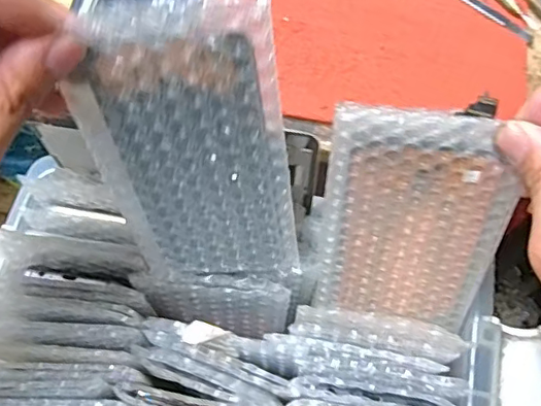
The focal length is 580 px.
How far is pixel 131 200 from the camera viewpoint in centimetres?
28.8

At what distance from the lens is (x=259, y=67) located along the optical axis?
0.226 m

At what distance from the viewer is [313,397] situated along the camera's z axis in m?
0.307

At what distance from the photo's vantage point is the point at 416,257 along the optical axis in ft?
1.029

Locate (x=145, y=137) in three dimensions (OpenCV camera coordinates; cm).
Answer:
(-5.5, -2.9, 25.3)

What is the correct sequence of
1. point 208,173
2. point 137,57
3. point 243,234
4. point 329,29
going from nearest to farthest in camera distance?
point 137,57
point 208,173
point 243,234
point 329,29

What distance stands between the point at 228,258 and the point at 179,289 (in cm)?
3.7

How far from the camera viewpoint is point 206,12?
0.679 feet

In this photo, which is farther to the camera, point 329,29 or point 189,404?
point 329,29

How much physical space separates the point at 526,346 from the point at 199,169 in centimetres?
22.3

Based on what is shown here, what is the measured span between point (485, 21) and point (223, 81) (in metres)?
0.327

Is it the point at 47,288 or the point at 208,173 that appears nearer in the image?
the point at 208,173

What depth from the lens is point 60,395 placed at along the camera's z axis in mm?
305

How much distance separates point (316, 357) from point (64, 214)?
0.570ft

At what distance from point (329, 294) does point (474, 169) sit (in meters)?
0.119

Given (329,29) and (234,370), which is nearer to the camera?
(234,370)

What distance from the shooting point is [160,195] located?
282mm

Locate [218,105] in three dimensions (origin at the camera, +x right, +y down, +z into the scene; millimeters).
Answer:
(-21, -40, 239)

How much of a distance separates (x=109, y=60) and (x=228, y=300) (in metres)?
0.165

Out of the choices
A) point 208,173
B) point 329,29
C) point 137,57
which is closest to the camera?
point 137,57

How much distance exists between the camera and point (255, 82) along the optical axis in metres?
0.231

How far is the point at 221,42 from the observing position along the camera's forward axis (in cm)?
21.7

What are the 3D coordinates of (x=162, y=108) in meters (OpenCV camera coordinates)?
(-0.045, -0.039, 0.241)
